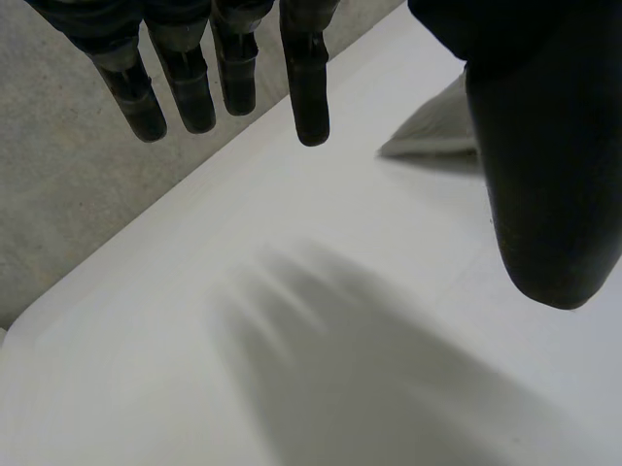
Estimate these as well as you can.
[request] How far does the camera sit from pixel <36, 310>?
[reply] Approximately 54.4 centimetres
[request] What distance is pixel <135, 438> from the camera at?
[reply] Approximately 27.0 centimetres
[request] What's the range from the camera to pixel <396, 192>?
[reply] Approximately 32.2 centimetres
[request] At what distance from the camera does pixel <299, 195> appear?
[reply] Approximately 39.9 centimetres
